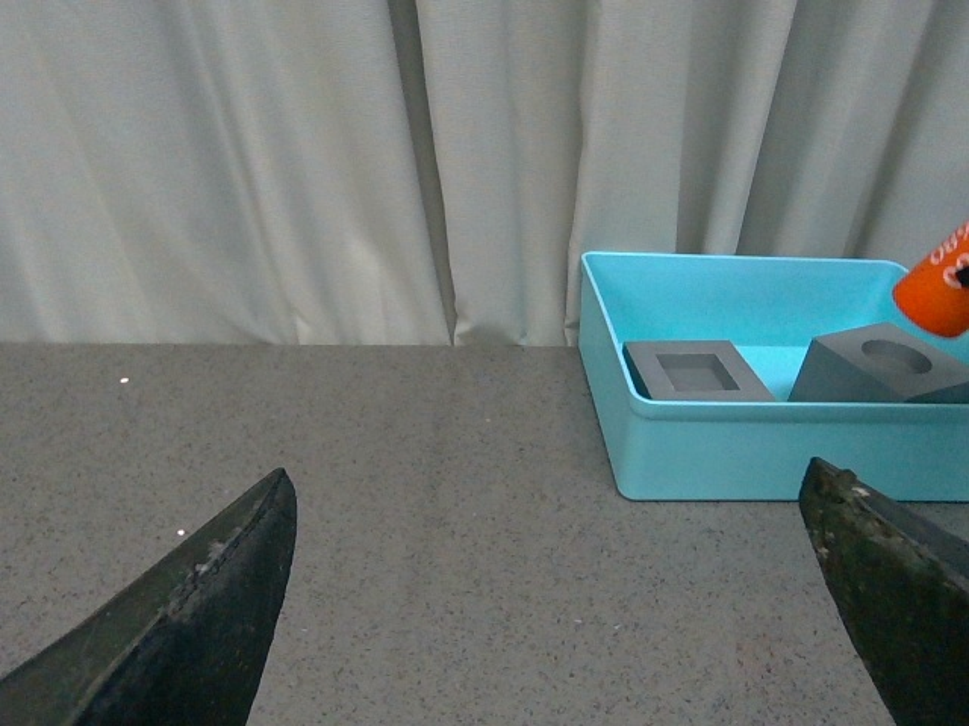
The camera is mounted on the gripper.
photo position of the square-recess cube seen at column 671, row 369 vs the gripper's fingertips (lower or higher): higher
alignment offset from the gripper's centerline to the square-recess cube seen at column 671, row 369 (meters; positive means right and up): (+0.139, -0.171)
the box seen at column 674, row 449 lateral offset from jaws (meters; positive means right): +0.123
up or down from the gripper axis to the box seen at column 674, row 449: down
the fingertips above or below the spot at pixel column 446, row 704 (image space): above
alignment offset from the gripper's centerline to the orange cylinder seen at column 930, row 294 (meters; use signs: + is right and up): (+0.258, -0.072)
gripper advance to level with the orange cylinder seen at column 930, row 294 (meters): 0.255
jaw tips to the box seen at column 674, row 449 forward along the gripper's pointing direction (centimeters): 25.8
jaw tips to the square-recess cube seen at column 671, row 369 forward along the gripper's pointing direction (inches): 13.3
